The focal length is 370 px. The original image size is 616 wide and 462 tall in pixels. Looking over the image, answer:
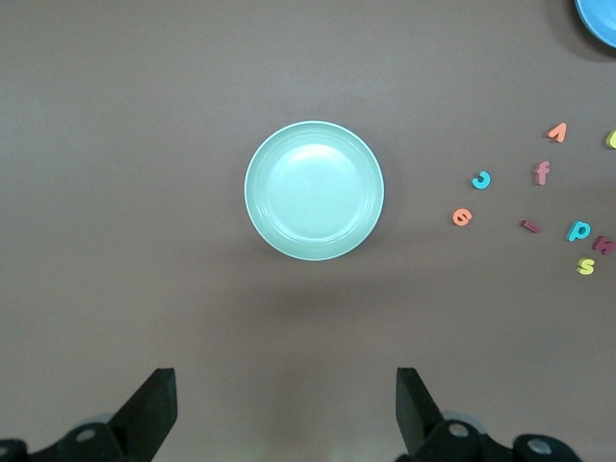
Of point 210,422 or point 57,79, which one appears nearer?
point 57,79

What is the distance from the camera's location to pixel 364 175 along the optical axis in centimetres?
53.4

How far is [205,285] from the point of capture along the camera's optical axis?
587 mm

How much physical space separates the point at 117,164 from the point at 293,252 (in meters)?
0.292

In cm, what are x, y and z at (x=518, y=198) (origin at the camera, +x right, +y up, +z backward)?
(30.5, 5.4, -54.6)

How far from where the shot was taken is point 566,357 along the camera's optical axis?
1.948 feet

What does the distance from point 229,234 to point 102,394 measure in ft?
1.194

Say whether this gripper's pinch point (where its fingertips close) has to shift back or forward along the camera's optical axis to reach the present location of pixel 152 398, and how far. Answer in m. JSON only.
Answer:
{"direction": "back", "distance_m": 0.036}

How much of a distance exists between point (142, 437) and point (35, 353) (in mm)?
657

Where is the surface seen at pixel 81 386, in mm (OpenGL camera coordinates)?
(-392, -258, -630)

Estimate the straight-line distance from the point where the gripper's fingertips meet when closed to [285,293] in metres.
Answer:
0.423

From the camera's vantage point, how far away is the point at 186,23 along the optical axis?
20.09 inches

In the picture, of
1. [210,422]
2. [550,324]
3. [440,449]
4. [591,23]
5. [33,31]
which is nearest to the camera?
[440,449]

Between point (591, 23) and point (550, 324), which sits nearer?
point (591, 23)

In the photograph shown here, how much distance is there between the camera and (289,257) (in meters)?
0.573

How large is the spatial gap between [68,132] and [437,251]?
577 millimetres

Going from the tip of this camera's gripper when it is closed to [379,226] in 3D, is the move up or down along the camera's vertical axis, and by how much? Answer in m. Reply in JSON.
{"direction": "up", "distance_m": 0.075}

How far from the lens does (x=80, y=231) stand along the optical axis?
1.886 ft

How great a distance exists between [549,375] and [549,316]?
0.105m

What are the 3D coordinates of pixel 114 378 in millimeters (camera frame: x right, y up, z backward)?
(-333, -243, -625)

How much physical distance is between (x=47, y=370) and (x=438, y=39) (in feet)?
2.632

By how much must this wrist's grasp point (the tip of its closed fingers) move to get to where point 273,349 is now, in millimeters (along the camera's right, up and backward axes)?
(-50, -124, -441)

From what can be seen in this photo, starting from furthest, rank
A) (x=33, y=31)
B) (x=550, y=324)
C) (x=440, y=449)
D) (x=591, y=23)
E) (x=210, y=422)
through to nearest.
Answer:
(x=210, y=422)
(x=550, y=324)
(x=33, y=31)
(x=591, y=23)
(x=440, y=449)

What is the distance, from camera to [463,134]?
0.530 m

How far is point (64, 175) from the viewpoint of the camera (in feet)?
1.830

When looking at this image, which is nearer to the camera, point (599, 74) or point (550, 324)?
point (599, 74)

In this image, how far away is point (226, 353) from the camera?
610 mm
